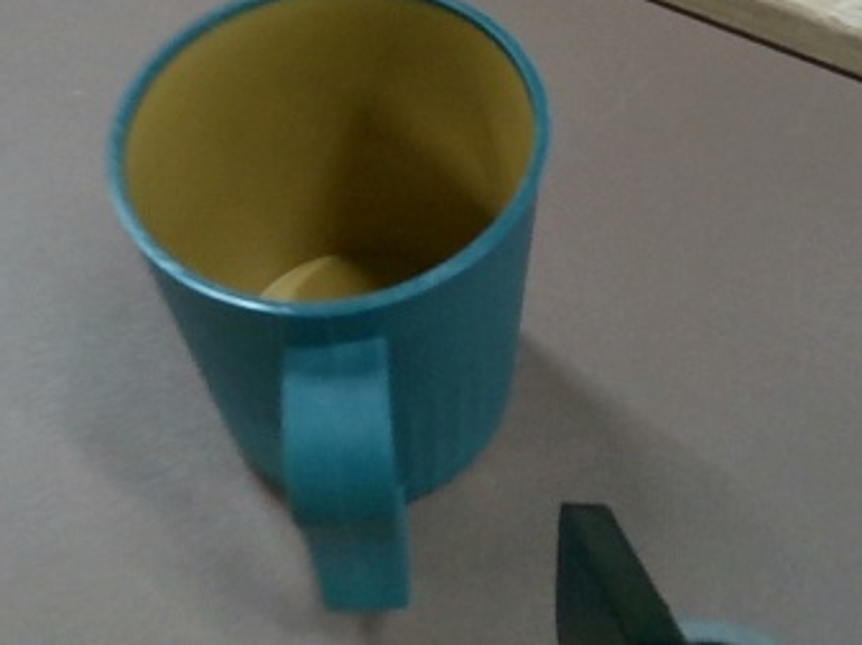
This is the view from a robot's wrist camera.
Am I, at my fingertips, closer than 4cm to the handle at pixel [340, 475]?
Yes

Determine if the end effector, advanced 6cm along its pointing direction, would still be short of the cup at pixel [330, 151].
Yes

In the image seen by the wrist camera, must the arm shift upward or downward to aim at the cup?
Up

